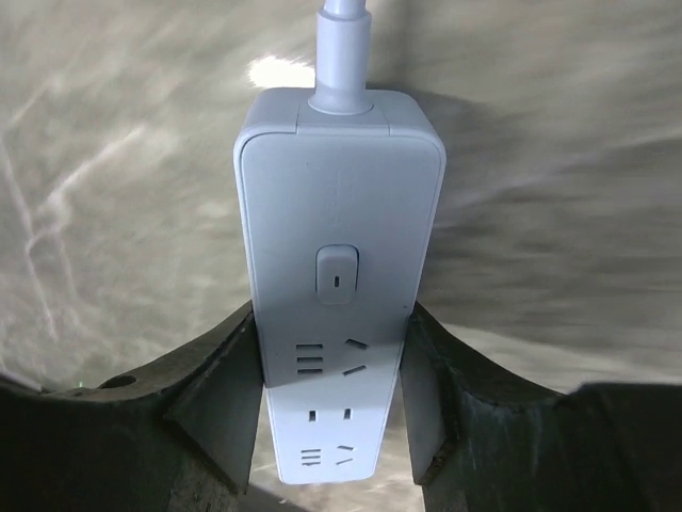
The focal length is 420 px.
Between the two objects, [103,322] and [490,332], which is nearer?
[490,332]

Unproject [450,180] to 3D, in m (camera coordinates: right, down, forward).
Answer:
(0.028, -0.020, 0.115)

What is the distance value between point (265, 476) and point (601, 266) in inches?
11.74

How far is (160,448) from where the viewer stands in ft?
0.206

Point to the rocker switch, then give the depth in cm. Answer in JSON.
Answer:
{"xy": [336, 273], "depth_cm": 10.3}

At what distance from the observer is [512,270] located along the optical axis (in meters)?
0.125

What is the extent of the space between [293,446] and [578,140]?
0.474 feet

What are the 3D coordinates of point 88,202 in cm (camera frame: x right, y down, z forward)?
(-11.5, -2.3, 18.4)

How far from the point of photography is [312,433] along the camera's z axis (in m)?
0.159

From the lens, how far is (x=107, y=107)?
0.476 feet

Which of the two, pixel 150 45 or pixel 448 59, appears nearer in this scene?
pixel 448 59

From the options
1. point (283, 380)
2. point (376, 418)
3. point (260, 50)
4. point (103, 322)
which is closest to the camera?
point (260, 50)

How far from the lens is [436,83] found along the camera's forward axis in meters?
0.101

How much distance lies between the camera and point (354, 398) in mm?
144

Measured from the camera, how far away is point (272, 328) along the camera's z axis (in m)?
0.116

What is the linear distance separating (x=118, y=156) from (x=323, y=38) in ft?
0.375

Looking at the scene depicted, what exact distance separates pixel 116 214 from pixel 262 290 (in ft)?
0.369

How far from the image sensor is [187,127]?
0.452 feet
